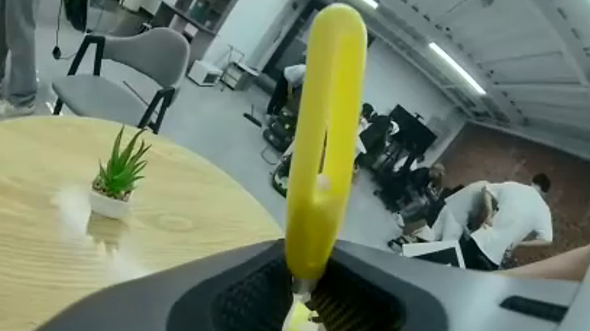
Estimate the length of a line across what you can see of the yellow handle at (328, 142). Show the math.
Real span ≈ 2.3 cm
Edges: (296, 138), (355, 146)
Span in pixels = √((355 - 296)² + (146 - 138)²) = 60 px
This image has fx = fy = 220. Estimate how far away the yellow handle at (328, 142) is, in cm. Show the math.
Depth = focal length × real span / span in pixels = 220 × 2.3 / 60 = 8.4 cm
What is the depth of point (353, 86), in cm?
7.9
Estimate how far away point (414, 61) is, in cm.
434.5
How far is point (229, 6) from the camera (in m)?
2.769
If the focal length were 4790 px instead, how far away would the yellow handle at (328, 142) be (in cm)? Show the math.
Depth = focal length × real span / span in pixels = 4790 × 2.3 / 60 = 183.6 cm
